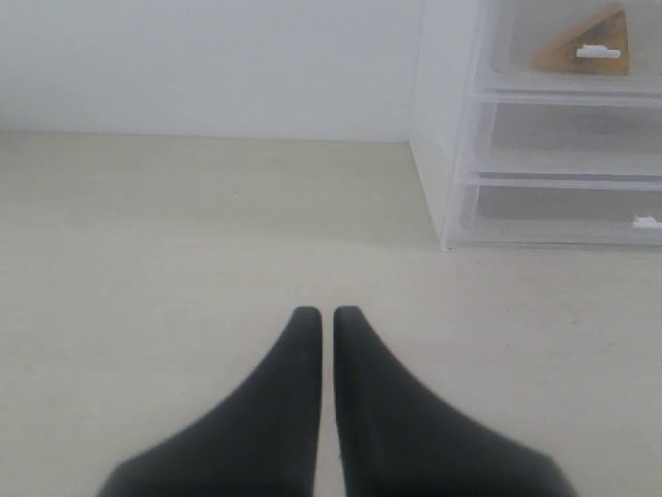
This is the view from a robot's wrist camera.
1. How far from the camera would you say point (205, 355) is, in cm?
Roughly 35.8 centimetres from the viewpoint.
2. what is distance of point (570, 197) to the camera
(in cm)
Close to 45.6 centimetres.
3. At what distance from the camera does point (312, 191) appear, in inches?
Looks like 22.3 inches.
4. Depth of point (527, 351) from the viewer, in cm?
Maybe 37.0 centimetres.
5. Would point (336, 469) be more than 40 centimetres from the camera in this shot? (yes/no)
no
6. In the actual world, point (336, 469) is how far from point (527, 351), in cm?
The distance is about 16.7 centimetres.
